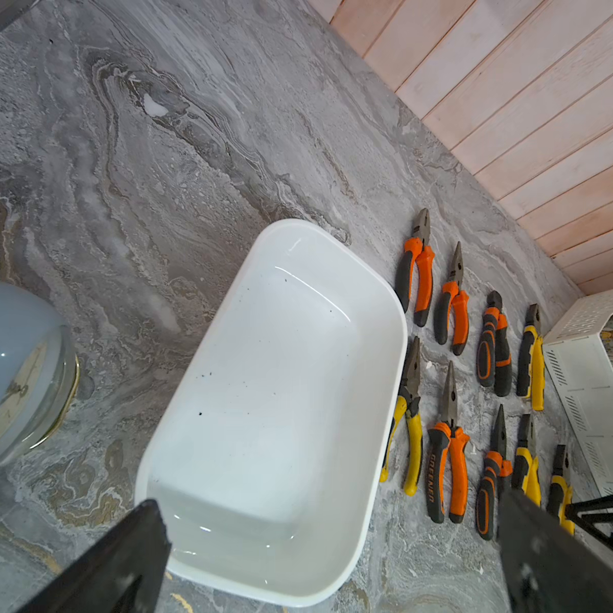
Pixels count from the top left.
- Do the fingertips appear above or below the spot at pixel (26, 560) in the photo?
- above
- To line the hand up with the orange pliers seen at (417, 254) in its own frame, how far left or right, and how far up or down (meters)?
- right by 0.108 meters / down by 0.046 meters
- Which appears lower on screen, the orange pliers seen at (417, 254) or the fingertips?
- the fingertips
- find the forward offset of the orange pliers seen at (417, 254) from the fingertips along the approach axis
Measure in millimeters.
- 356 millimeters
